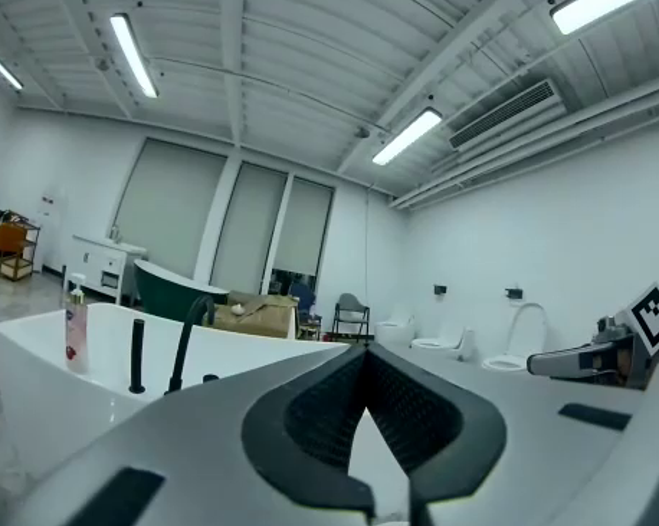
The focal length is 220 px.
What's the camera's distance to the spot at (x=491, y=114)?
145.0 centimetres
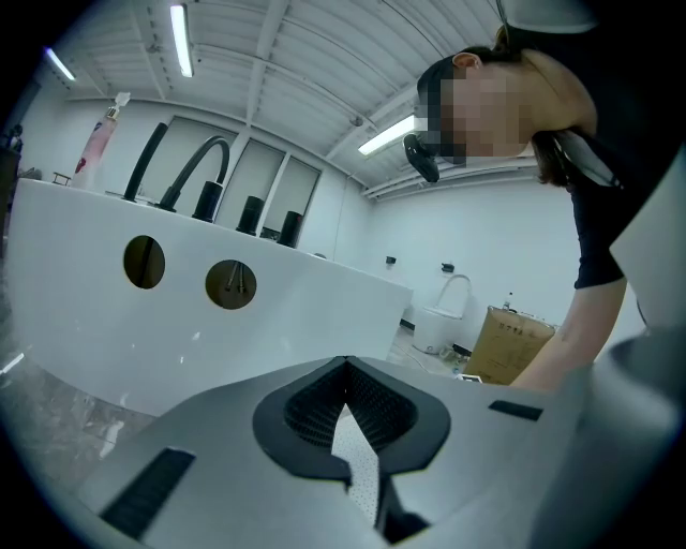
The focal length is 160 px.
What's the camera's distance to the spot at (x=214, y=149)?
208.4 centimetres
